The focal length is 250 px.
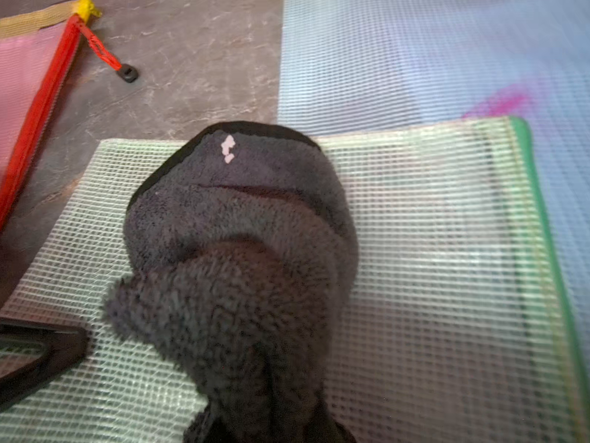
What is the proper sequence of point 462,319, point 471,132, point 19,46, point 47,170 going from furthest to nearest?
point 19,46 → point 47,170 → point 471,132 → point 462,319

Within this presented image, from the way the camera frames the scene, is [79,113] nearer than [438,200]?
No

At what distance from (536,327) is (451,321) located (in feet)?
0.10

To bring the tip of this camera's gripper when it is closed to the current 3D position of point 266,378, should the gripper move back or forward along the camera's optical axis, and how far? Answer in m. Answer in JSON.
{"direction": "back", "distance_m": 0.035}

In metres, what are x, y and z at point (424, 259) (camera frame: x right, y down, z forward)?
(0.057, 0.015, 0.115)

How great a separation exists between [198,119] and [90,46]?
5.70 inches

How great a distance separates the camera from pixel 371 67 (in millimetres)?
158

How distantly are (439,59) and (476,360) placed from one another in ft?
0.49

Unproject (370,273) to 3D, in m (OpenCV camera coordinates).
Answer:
(0.034, 0.022, 0.116)

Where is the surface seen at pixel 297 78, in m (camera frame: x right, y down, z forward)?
(0.001, -0.088, 0.163)

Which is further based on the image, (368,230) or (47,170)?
(47,170)

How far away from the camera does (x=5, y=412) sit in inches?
4.19

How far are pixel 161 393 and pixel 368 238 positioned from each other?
0.376 ft

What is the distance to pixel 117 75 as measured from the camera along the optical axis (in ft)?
0.60

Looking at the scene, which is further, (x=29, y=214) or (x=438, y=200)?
(x=29, y=214)

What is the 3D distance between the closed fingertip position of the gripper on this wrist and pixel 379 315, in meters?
0.05

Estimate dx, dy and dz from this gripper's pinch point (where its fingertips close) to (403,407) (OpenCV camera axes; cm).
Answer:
(4.9, 1.7, 0.4)

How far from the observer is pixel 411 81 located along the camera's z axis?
15.0 centimetres

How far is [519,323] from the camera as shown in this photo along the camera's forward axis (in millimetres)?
105

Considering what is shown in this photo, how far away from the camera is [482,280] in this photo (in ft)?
0.36

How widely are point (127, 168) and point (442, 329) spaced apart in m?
0.19

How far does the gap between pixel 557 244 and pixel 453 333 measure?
2.22 inches

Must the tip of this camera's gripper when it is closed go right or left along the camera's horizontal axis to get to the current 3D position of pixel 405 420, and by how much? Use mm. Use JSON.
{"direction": "right", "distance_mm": 49}

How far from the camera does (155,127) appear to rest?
163 mm

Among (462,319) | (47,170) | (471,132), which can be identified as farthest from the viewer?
(47,170)

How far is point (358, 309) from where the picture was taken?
11.2 centimetres

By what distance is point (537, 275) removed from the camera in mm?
109
